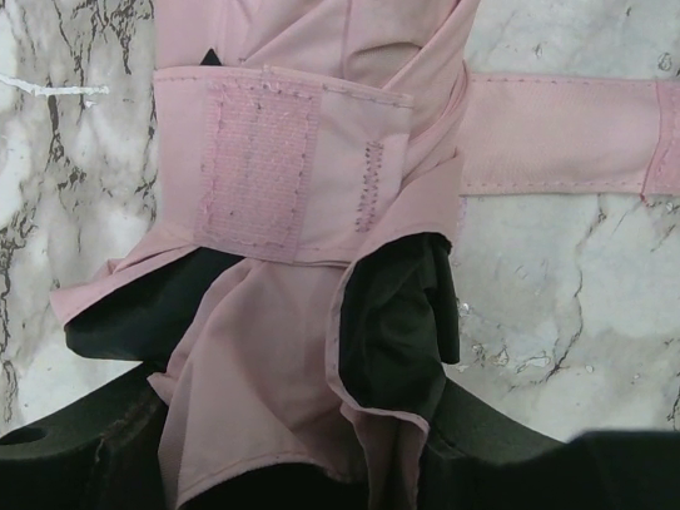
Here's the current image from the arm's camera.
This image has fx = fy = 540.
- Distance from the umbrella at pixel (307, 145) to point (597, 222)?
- 3.7in
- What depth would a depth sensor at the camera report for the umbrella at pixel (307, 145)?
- 3.4in
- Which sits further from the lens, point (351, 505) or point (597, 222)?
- Point (597, 222)
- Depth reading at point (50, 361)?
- 6.2in
